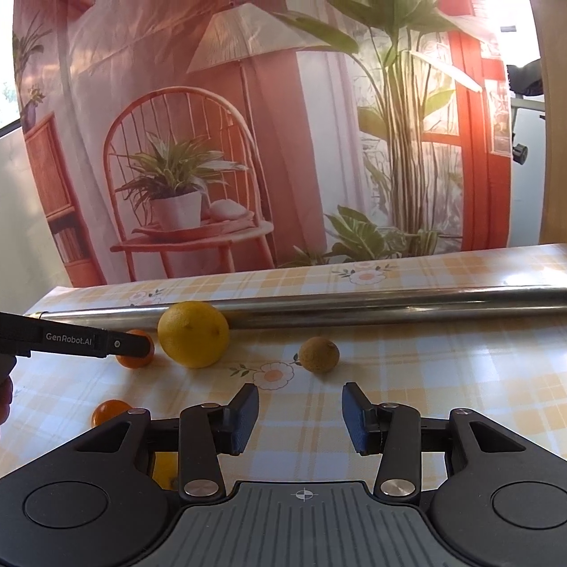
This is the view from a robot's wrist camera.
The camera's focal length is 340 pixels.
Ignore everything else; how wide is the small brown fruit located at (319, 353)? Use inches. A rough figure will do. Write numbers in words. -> one inch
